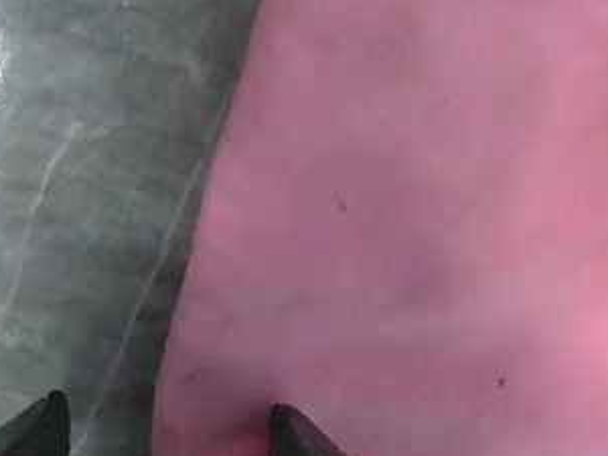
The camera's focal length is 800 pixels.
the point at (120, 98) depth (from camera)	0.13 meters
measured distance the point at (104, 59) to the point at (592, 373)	0.11 meters
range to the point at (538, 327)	0.15 meters
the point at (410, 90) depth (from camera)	0.13 meters
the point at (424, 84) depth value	0.13 meters
